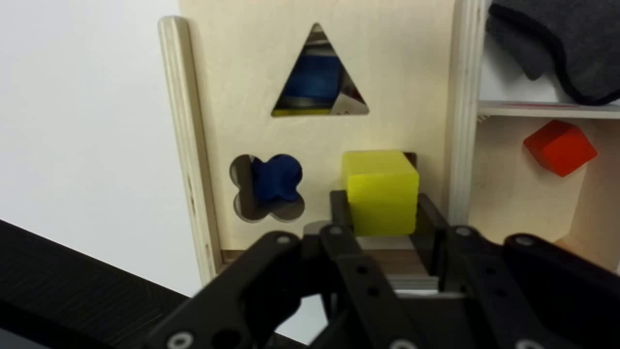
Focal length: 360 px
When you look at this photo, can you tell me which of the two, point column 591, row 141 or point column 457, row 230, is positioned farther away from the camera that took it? point column 591, row 141
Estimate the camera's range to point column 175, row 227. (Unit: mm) about 355 mm
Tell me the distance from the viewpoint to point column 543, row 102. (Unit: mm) about 282 mm
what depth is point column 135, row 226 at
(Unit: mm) about 360 mm
